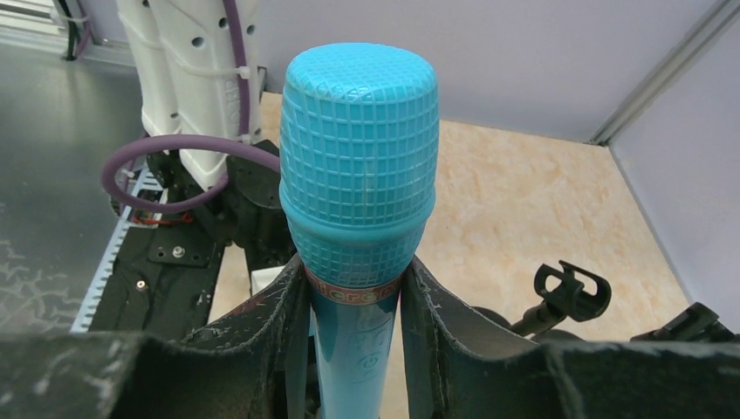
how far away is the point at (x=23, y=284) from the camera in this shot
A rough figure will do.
40 centimeters.

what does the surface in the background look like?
It's a beige, mottled surface next to plain pale grey panels.

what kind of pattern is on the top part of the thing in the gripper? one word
Grid

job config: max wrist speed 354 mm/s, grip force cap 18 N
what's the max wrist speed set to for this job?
354 mm/s

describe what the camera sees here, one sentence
A black gripper holds a light blue plastic object with a textured, rounded top, with a white robot arm with a purple cable and some black hardware behind it.

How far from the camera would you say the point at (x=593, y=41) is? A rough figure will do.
66 centimeters.

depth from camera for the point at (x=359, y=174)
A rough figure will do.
9 centimeters.

